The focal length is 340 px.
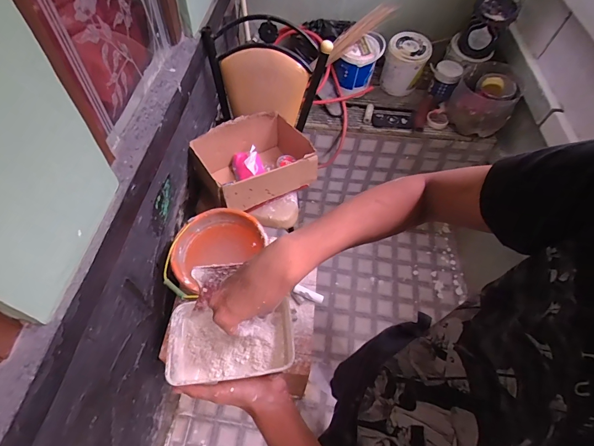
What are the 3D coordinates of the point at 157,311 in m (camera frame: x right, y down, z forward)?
(-0.428, 0.272, 1.040)

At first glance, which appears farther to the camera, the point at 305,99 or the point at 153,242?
the point at 305,99

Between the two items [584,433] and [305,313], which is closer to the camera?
[584,433]

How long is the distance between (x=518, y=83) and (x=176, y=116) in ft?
4.069

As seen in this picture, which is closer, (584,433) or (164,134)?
(584,433)

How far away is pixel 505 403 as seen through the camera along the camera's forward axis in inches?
10.83

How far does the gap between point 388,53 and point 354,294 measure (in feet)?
3.568

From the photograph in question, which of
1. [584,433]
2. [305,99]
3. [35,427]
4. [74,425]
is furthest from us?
[305,99]

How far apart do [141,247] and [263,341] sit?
56.8cm

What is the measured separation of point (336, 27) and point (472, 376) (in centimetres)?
147.1

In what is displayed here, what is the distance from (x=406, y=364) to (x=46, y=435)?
657 mm

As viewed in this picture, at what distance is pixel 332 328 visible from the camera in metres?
1.522

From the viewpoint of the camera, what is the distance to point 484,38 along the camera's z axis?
1290mm

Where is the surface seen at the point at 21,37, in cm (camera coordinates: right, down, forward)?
(-37.3, -25.1, 45.8)

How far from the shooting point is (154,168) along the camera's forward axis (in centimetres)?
86.4

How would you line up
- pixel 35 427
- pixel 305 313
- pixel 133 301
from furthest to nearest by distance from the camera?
pixel 305 313, pixel 133 301, pixel 35 427

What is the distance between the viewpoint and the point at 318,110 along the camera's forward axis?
4.890ft

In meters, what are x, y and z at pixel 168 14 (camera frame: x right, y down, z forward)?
(-0.359, -0.582, 0.946)

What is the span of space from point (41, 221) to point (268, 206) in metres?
0.746

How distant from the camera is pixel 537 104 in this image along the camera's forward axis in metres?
1.202

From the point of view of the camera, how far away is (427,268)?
5.516 ft

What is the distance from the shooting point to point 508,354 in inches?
10.98

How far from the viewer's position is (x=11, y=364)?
533 mm
